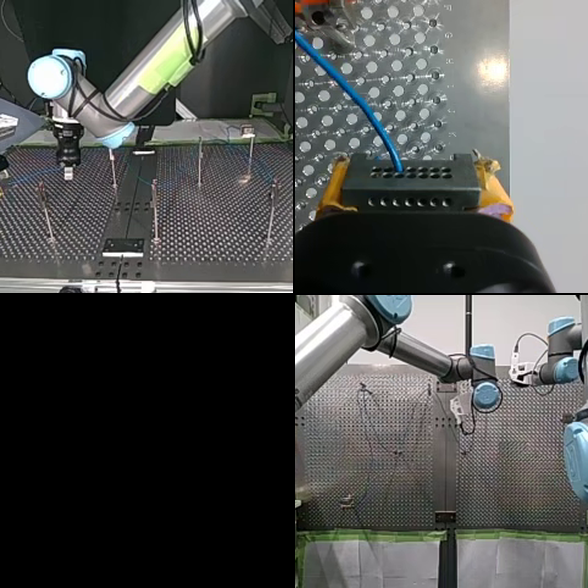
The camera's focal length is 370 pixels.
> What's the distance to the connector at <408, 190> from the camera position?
11.3 cm.
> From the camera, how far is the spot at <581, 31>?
35.6 cm.
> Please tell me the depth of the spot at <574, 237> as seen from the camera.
40.1 cm.
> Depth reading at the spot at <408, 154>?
33.3 cm.
